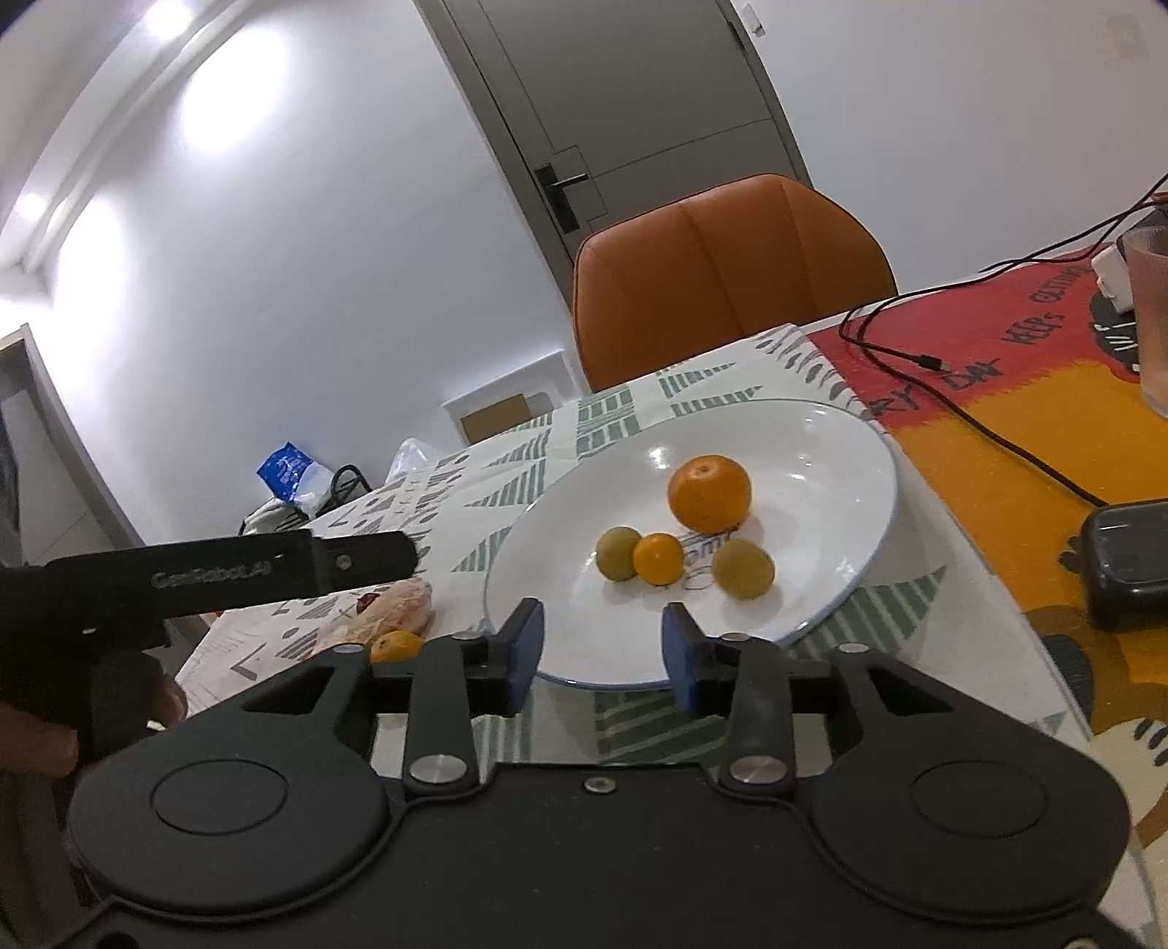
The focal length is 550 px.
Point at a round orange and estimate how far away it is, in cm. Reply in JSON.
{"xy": [712, 485], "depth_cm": 26.5}
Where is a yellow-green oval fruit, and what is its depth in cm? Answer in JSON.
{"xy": [744, 568], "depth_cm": 22.4}
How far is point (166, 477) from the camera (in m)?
2.017
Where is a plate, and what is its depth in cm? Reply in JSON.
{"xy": [821, 469], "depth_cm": 26.2}
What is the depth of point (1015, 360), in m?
0.304
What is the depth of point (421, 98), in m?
1.361
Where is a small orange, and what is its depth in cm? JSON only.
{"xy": [658, 555], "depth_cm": 25.9}
